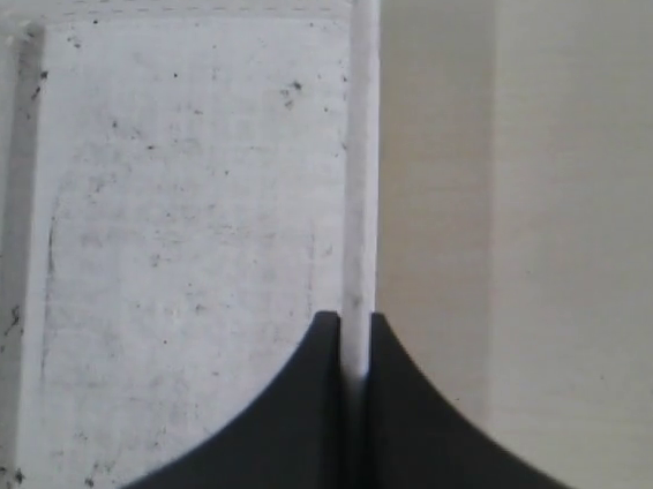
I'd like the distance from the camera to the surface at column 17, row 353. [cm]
Roughly 21.5cm.
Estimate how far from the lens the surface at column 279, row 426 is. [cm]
Around 7.6cm.
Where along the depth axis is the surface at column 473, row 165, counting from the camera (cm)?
Maybe 19.1cm.
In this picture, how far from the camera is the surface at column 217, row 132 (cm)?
Somewhere near 20.5cm.
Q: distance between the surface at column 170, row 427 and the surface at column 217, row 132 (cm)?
About 10.6cm, straight-line.
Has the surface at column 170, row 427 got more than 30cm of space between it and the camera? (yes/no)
No
